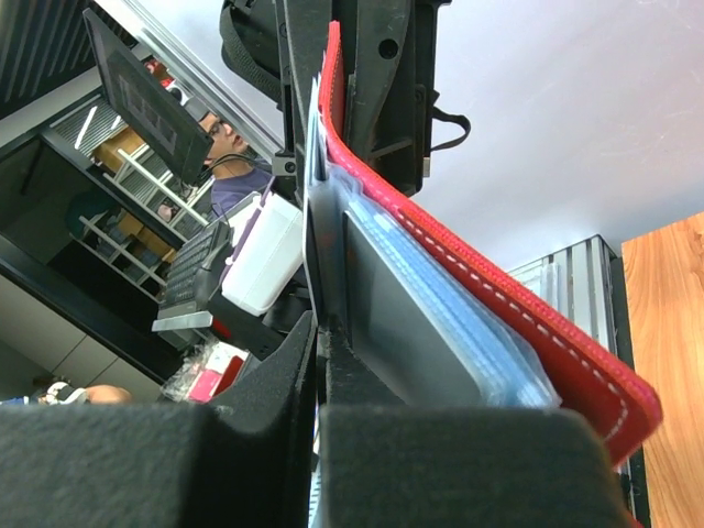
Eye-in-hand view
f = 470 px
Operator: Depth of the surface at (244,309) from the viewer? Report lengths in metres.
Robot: That's 0.501 metres.
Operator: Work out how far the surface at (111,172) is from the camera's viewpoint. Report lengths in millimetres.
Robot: Maybe 4157 millimetres.
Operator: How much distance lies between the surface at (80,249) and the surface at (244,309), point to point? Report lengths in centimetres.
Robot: That's roughly 435.8 centimetres.
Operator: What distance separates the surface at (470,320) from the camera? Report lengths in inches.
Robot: About 3.3 inches.
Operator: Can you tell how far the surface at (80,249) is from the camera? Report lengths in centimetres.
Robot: About 418.1 centimetres from the camera.
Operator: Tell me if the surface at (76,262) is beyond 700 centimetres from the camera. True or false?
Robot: false
